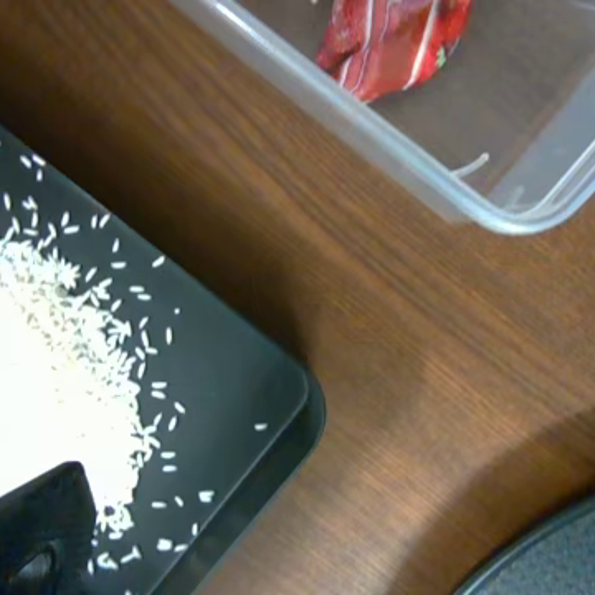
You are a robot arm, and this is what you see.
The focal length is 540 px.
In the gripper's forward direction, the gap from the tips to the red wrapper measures 169 millimetres.
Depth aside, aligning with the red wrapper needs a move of 15 millimetres to the right and 72 millimetres up.
